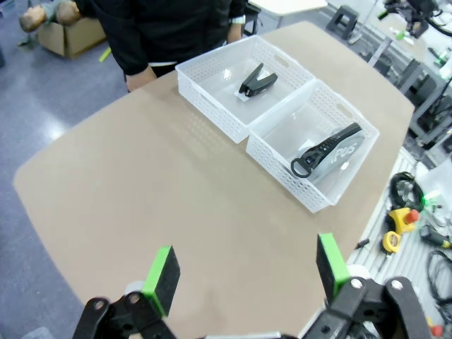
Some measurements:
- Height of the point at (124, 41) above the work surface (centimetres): 6.0
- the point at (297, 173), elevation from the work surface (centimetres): 7.7
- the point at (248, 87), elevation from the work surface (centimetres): 2.9
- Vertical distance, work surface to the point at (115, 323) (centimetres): 31.0
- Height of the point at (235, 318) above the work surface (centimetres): 0.0
